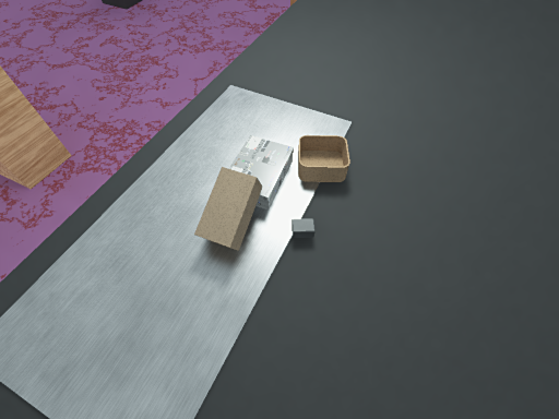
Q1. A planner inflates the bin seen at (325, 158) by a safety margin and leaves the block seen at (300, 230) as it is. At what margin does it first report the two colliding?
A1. 0.075 meters

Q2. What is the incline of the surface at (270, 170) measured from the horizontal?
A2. 0 deg

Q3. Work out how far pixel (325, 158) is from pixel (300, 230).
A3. 0.148 meters

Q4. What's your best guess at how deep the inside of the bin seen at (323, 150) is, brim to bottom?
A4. 0.030 meters

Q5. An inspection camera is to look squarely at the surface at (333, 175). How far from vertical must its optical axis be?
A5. 90 deg

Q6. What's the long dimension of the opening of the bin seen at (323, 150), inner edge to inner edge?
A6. 0.068 meters

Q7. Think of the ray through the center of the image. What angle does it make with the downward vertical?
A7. 34 deg

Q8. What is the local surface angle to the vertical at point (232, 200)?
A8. 67 deg

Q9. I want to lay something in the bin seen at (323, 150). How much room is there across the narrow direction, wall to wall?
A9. 0.061 meters

